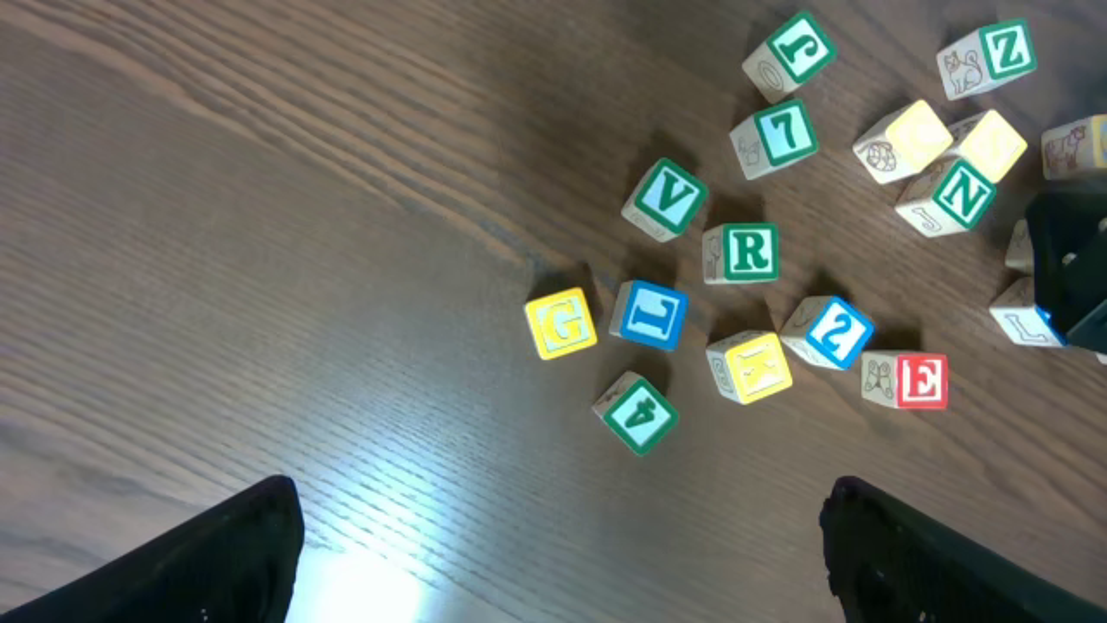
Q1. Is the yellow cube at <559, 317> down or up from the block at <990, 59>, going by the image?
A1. down

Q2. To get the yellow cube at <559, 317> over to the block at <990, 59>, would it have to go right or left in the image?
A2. right

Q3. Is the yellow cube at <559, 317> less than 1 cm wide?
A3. Nope.

